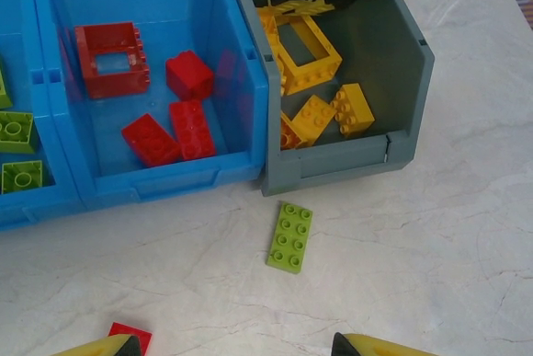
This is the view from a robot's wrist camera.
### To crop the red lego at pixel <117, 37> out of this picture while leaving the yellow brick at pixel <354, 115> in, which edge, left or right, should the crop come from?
Left

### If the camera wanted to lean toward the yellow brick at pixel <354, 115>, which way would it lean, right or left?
Right

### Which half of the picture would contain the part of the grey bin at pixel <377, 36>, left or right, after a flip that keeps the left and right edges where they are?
Right

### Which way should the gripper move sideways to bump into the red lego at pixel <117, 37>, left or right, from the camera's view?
Left

